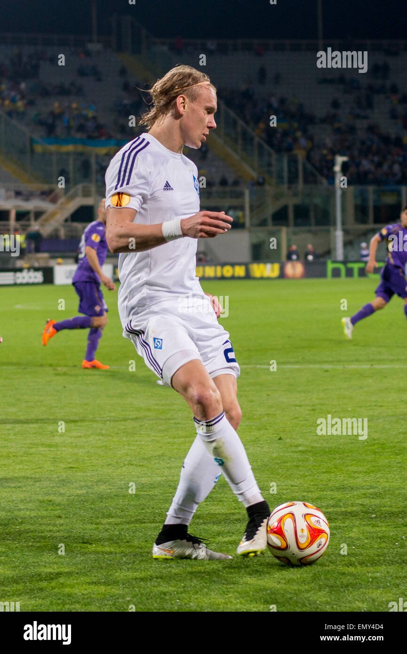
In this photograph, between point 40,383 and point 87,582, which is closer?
point 87,582

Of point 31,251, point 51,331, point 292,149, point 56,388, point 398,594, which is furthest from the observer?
point 292,149

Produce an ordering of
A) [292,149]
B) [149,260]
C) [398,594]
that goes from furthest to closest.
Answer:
[292,149], [149,260], [398,594]

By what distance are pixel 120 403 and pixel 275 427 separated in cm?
188

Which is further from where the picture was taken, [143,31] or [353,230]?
[143,31]

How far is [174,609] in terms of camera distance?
3.09 metres

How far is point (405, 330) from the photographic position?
50.1 feet

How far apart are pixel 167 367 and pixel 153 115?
1.25 meters

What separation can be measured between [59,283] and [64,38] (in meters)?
17.0

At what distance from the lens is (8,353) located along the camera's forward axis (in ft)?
42.4

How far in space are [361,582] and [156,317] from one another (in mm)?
1414

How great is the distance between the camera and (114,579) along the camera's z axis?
347 cm

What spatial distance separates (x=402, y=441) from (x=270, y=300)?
16.4 meters

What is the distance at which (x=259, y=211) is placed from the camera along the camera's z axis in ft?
111

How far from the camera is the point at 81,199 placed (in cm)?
3403

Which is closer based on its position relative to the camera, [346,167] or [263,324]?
[263,324]

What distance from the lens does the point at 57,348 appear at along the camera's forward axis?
44.7ft

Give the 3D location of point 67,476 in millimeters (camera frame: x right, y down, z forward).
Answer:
(-855, 942, 5363)

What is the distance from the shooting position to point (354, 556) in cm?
375

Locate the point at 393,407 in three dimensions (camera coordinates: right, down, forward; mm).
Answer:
(1730, 730, 7738)

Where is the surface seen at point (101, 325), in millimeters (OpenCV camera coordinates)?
(-1280, -21, 10711)

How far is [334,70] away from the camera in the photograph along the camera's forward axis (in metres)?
44.1

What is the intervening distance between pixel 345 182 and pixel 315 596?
21.4m
